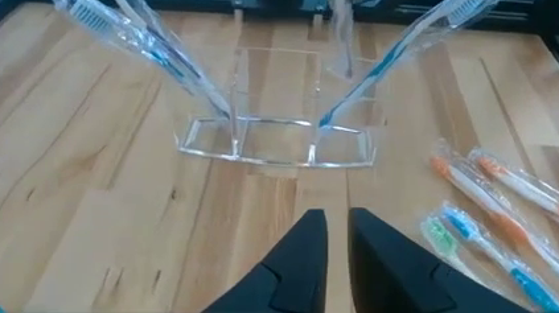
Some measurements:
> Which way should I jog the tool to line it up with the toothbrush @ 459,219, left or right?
right
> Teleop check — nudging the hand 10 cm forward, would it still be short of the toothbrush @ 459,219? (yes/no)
yes
